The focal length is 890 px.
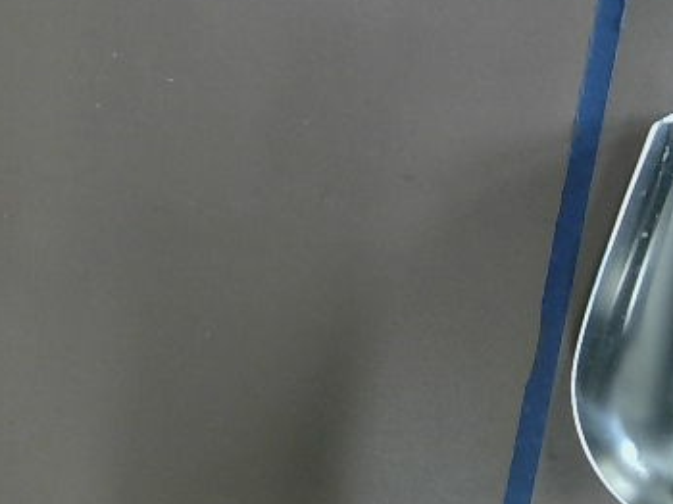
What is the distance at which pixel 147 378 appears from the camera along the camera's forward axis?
349mm

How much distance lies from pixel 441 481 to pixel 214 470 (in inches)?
3.43

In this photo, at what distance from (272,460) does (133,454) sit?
0.054m

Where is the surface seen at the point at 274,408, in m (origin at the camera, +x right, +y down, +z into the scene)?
(-0.024, 0.060, 0.344)

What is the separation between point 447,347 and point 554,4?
0.134m

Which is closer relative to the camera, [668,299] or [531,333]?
[668,299]

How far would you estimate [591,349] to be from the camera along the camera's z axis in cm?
30.5

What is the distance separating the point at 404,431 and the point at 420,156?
0.343 feet

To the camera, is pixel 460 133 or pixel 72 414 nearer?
pixel 460 133

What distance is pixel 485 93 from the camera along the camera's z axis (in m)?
0.327

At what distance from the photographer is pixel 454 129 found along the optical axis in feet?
1.081

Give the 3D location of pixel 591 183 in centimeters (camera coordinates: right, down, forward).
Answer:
(9.5, -2.5, 32.5)

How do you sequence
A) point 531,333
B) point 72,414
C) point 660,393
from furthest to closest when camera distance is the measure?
point 72,414, point 531,333, point 660,393

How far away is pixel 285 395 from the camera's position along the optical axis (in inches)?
13.53

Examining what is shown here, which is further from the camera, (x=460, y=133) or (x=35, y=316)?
(x=35, y=316)

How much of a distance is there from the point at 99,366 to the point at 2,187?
0.078 m

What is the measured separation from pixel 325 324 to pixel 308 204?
4.6cm

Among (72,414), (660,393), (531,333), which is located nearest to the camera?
(660,393)

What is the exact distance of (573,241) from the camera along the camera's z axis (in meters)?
0.328

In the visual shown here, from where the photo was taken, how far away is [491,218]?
33.0cm

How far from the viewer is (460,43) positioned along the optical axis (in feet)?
1.072

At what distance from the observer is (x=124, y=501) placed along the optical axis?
35.3cm

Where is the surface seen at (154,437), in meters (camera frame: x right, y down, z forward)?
(-0.070, 0.071, 0.350)
